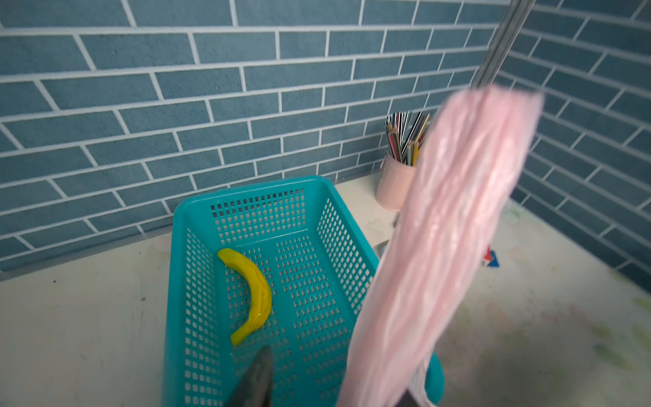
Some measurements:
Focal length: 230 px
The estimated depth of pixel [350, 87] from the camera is 50 cm.
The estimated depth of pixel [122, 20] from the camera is 29 cm.
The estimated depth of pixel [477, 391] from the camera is 31 cm.
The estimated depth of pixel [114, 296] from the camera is 35 cm.
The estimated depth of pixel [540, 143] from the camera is 60 cm.
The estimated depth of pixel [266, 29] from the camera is 37 cm.
